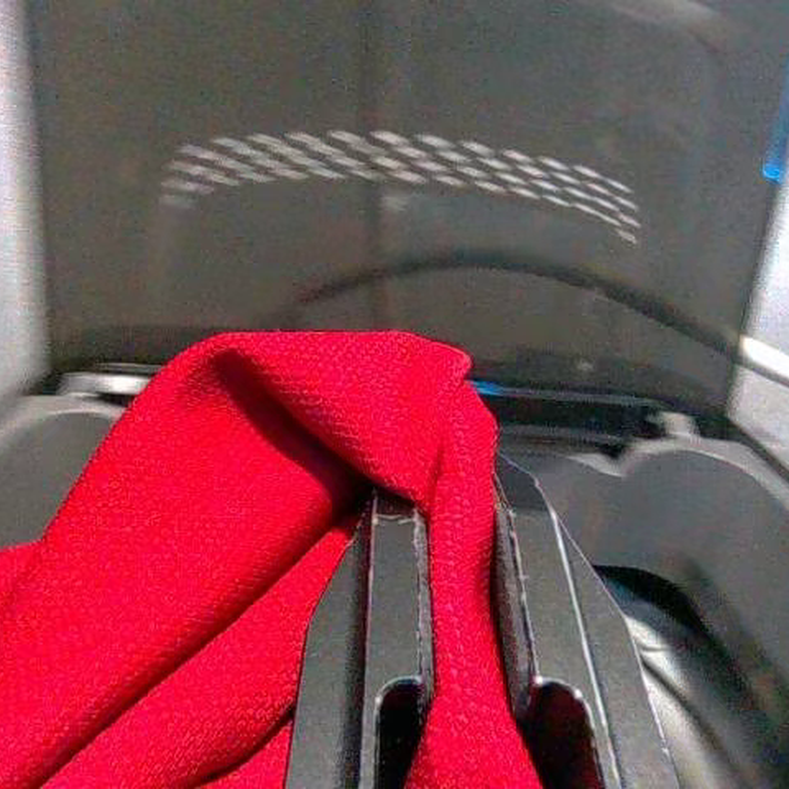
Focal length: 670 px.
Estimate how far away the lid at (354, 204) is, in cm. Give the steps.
True span ≈ 40.8 cm
Endpoints: (43, 204), (770, 204)
Span in the image = 770 - 43 = 727 px
Depth = focal length · true span / span in the image = 670 · 40.8 / 727 = 37.6 cm
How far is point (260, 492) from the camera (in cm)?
9.8
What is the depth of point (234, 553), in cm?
9.3
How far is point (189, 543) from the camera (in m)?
0.093
